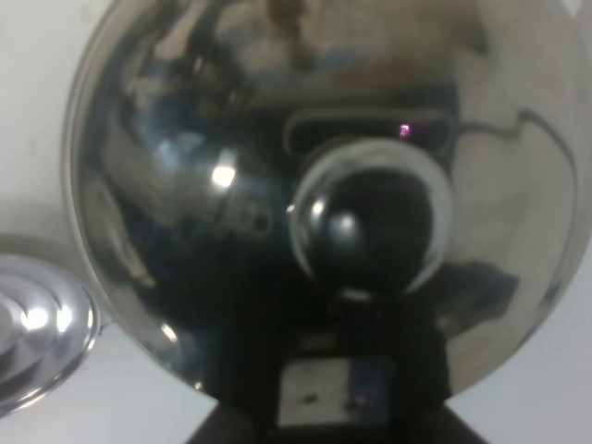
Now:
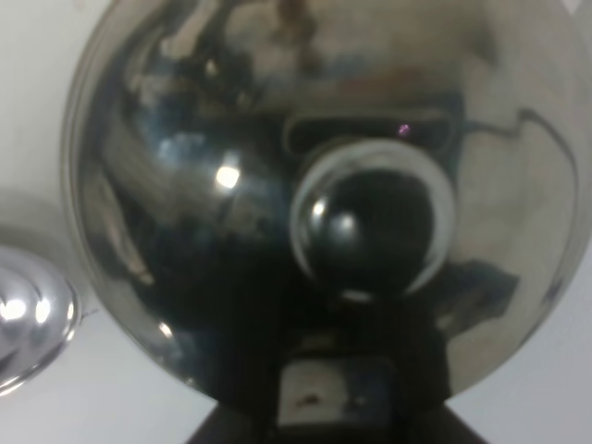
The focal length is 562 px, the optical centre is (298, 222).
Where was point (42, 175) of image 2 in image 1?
[57, 185]
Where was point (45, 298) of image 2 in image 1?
[65, 307]
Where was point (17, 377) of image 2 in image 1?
[39, 388]
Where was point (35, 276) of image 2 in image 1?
[53, 285]
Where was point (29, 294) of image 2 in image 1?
[49, 304]
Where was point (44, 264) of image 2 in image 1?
[62, 272]
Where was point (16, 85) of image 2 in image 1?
[29, 97]
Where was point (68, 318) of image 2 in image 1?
[88, 327]
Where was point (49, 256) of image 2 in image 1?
[67, 266]
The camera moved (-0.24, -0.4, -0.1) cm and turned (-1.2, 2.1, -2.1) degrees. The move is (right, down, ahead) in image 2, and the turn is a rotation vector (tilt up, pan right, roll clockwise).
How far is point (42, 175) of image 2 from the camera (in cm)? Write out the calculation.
In image 1: (57, 185)
Lens distortion: small
Corrected for the turn = (57, 185) rotated by (1.2, -2.1, 2.1) degrees = (34, 163)
Shift in y = 163 - 175 = -12 px
Pixels from centre = 163 - 222 = -59 px
Depth = (focal length · move down - pixels from centre · move ahead) / shift = (562 · (-0.4) - (-59) · (-0.1)) / (-12) = (-224.8 - 5.9) / (-12) = -230.7 / (-12) = 19.2 cm
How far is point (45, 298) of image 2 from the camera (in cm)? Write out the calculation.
In image 1: (65, 307)
Lens distortion: small
Corrected for the turn = (65, 307) rotated by (1.2, -2.1, 2.1) degrees = (38, 287)
Shift in y = 287 - 298 = -11 px
Pixels from centre = 287 - 222 = 65 px
Depth = (focal length · move down - pixels from centre · move ahead) / shift = (562 · (-0.4) - 65 · (-0.1)) / (-11) = (-224.8 - (-6.5)) / (-11) = -218.3 / (-11) = 19.8 cm
